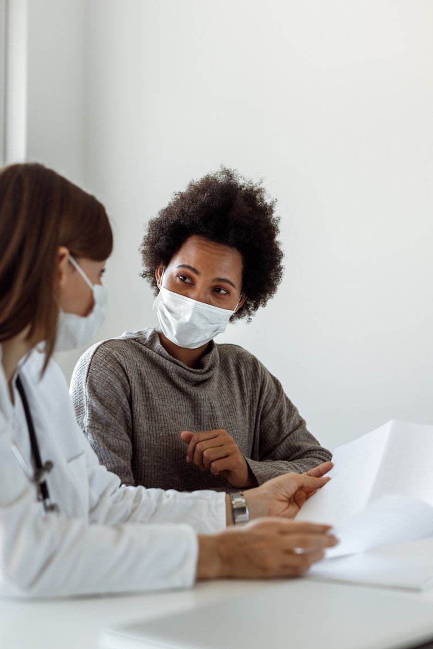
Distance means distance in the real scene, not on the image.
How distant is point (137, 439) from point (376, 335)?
1476 mm

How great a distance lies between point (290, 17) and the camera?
3.00 meters

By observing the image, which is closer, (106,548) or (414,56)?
(106,548)

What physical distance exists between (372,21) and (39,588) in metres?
2.59

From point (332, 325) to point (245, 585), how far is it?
2.10 meters

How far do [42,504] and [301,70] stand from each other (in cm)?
244

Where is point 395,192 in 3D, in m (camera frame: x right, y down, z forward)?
(0.65, -0.48, 2.80)

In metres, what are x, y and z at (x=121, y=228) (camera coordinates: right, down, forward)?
(-0.41, -0.41, 3.33)

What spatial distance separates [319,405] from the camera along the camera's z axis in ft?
9.55

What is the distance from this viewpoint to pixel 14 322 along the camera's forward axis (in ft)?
3.01

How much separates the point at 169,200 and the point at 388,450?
223 cm

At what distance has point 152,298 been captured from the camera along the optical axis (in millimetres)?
3240

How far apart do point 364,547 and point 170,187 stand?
2470 mm

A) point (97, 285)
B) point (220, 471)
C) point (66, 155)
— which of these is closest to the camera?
point (97, 285)

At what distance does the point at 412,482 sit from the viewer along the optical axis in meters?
1.08

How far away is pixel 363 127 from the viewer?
9.36 feet

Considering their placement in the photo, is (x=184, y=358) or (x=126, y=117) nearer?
(x=184, y=358)

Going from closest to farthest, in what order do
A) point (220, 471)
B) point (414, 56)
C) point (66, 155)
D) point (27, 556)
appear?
point (27, 556) < point (220, 471) < point (414, 56) < point (66, 155)

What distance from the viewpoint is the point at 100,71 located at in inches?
133

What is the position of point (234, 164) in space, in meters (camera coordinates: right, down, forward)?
(0.07, -0.65, 3.11)

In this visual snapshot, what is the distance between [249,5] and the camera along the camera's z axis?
308 centimetres

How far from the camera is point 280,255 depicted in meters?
1.99

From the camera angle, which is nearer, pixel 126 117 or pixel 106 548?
pixel 106 548
